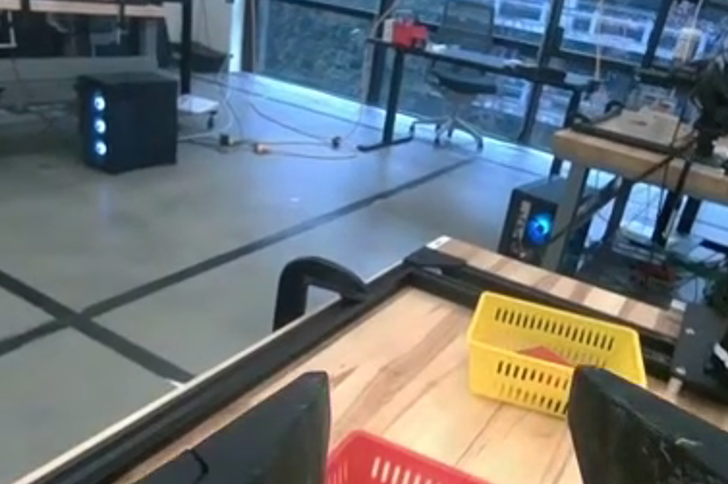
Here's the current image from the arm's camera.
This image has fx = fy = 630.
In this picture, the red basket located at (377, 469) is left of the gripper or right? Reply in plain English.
Left.
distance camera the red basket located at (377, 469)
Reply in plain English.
Roughly 0.40 metres.
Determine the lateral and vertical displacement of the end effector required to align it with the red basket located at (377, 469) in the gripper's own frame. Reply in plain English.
It's 0.03 metres to the left and 0.19 metres down in the gripper's frame.
